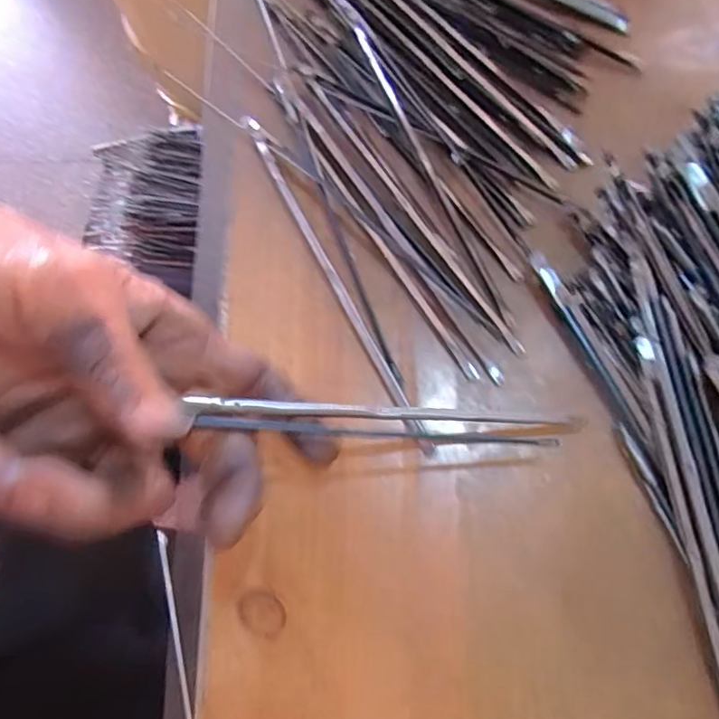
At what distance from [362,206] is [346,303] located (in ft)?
0.173

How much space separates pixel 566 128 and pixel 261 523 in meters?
0.245

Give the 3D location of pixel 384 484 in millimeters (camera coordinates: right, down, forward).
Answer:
(11, 55, 227)

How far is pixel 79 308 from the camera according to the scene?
16.2 cm

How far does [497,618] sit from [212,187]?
245mm

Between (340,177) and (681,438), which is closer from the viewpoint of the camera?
(681,438)

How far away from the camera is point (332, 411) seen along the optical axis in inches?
7.83

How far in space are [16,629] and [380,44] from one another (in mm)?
355

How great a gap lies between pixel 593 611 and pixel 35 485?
0.667ft

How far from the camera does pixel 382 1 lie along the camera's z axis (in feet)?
0.998

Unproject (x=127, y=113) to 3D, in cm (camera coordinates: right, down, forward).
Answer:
(-46.3, -48.8, 114.5)

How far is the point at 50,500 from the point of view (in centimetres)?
14.7

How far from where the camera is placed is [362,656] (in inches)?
7.91

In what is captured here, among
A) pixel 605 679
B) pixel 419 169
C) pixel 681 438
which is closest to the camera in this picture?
pixel 605 679

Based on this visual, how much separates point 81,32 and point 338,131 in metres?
1.192

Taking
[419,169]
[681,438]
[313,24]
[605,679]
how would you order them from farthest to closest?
1. [313,24]
2. [419,169]
3. [681,438]
4. [605,679]

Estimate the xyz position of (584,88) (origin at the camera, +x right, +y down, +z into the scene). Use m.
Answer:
(0.120, -0.142, 0.292)

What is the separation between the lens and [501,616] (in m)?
0.203

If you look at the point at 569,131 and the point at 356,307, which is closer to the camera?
the point at 356,307

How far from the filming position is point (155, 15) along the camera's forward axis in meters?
0.753

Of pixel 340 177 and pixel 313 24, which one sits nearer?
pixel 340 177

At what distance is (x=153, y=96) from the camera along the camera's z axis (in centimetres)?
107.5

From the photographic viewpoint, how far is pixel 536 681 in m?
0.195
